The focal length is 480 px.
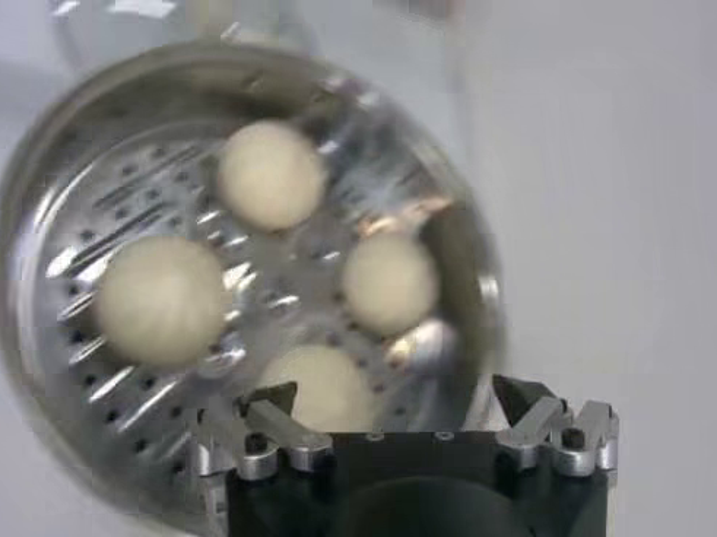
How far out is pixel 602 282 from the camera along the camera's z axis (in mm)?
515

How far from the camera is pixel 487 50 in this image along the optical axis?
2.377 ft

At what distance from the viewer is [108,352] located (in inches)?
10.93

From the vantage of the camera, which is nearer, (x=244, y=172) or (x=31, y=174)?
(x=31, y=174)

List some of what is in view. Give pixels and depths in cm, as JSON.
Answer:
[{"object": "steamer", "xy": [51, 190], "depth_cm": 27.7}]

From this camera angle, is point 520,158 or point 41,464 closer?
point 41,464

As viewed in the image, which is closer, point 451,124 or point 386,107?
point 386,107

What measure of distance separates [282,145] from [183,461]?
206 mm

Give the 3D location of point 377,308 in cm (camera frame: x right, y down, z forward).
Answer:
(1.4, 2.8, 33.9)

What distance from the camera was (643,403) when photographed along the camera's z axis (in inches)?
17.88

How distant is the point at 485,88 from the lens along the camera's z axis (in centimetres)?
71.6

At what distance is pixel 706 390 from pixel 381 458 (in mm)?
403

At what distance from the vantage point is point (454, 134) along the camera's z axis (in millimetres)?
722

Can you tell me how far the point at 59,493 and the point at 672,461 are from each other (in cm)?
51.7

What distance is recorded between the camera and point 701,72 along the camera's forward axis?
1.486ft

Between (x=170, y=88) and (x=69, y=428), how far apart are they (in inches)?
8.12

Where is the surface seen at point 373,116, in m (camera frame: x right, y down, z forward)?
(0.011, -0.113, 0.360)

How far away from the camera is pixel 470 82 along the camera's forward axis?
745 millimetres
